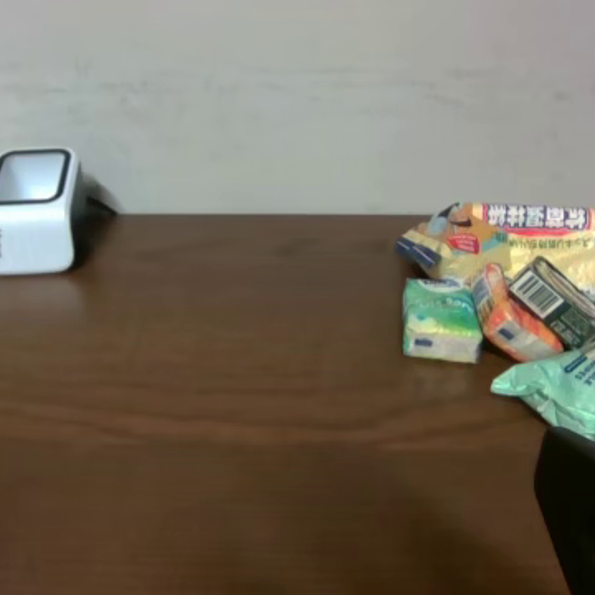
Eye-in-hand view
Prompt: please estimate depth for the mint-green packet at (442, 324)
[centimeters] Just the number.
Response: 38.1

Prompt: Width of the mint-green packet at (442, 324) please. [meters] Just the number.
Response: 0.052

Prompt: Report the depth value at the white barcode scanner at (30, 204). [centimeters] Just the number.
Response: 47.9

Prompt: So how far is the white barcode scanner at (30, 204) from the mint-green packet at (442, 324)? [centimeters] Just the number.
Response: 36.1

